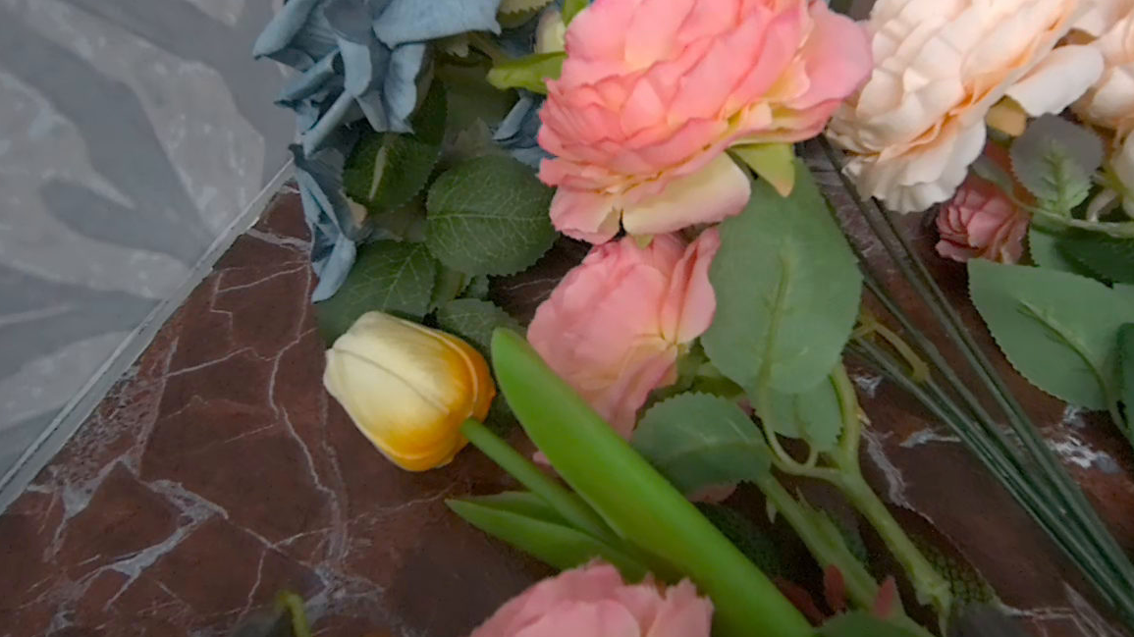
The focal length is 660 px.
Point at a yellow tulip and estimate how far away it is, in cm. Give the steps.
Location: (405, 378)
Edges: (352, 325), (466, 438)
Apparent size = √((466 - 352)² + (438 - 325)²) = 161 px
Actual size ≈ 4.0 cm
Depth = focal length × actual size / apparent size = 660 × 4.0 / 161 = 16.4 cm
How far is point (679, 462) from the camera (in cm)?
14.5
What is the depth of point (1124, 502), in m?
0.173
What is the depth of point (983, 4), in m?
0.148
